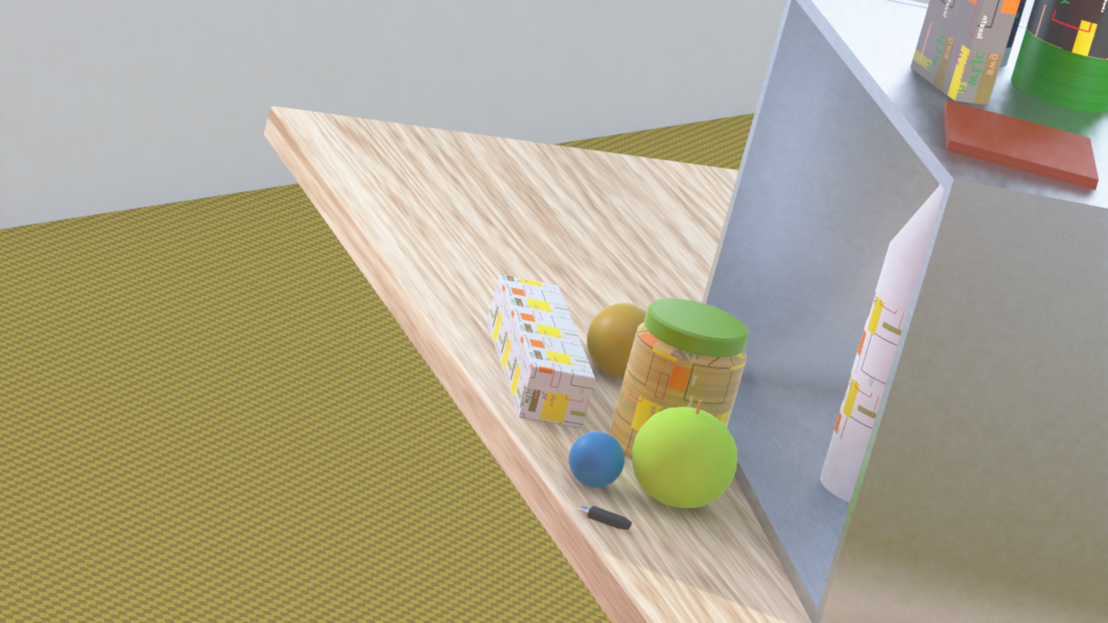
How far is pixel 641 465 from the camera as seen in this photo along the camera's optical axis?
268.7 cm

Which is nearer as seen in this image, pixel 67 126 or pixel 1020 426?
pixel 1020 426

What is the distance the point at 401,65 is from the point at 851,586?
150.90 inches

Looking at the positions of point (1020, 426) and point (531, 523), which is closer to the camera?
point (1020, 426)

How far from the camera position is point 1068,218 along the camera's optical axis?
8.128 ft

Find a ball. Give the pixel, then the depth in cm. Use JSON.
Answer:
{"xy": [596, 459], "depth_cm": 268.2}

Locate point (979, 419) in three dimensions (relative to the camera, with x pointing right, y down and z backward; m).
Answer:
(0.281, 0.071, -2.521)

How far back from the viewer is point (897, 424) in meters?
2.511

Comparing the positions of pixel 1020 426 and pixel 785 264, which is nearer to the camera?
pixel 1020 426

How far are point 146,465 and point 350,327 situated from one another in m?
0.735

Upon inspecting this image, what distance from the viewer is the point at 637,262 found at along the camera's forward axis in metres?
3.208

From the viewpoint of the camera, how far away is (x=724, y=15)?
7069 mm

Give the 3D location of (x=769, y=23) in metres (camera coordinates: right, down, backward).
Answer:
(0.407, -0.544, -7.212)

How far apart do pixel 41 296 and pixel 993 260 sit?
3.134m

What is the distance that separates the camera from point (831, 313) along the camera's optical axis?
296.0cm

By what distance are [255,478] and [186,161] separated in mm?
1054

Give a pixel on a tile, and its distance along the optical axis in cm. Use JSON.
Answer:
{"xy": [1020, 144], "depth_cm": 254.5}

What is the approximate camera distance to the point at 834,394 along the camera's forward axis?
298.4 centimetres

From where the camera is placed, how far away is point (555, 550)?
5043mm
